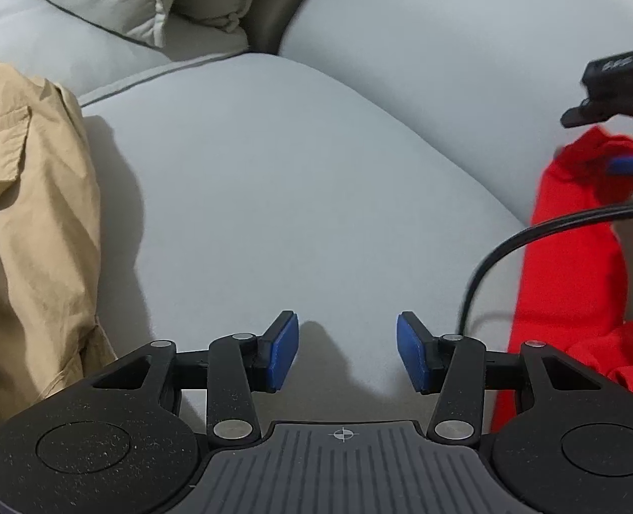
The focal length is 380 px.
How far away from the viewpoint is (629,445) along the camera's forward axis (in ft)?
0.148

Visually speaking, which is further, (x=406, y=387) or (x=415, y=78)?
(x=415, y=78)

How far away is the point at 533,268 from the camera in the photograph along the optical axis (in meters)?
0.244

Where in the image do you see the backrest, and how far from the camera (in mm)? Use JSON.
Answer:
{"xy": [440, 45], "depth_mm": 307}

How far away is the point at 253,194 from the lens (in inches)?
8.88

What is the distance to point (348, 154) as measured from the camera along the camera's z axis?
0.275 metres

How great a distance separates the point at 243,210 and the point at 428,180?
152 mm

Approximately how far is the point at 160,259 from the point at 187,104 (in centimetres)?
13.7

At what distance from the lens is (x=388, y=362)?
188 millimetres

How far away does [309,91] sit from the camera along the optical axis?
0.312 metres

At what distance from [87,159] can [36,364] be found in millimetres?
99

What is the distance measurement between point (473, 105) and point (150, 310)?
0.312 metres

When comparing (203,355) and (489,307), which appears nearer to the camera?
(203,355)

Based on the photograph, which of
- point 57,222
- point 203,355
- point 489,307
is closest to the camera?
point 203,355

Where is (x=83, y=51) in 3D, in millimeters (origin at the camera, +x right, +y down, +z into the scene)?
(-219, -183, 261)

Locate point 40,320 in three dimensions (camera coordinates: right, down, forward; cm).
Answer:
(-9.9, 2.3, 10.7)

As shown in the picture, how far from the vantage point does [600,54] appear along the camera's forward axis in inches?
9.17

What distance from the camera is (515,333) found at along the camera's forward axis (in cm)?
22.2
